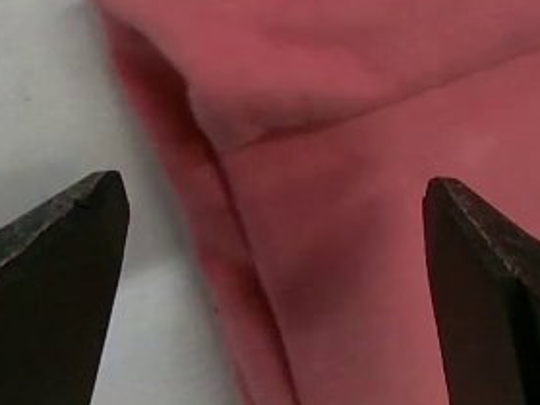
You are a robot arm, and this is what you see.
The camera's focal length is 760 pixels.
The spot at pixel (353, 241) has a depth from the camera of 17.0 centimeters.
The camera depth at the spot at pixel (182, 266) is 18.5 centimeters.
Relative to the camera, the spot at pixel (299, 262) sits at a depth of 16.8 centimeters.
Seen from the camera, the spot at pixel (163, 124) lies at a depth of 15.6 centimeters.
From the lens, the spot at pixel (211, 64) is about 13.2 centimeters away.
In this image, the depth of the spot at pixel (482, 144) is roughly 17.8 centimeters.
The real-world distance between the spot at pixel (299, 262) and the spot at pixel (353, 241) is approximately 1.3 centimeters.
From the lens, the spot at pixel (384, 31) is about 14.2 centimeters away.
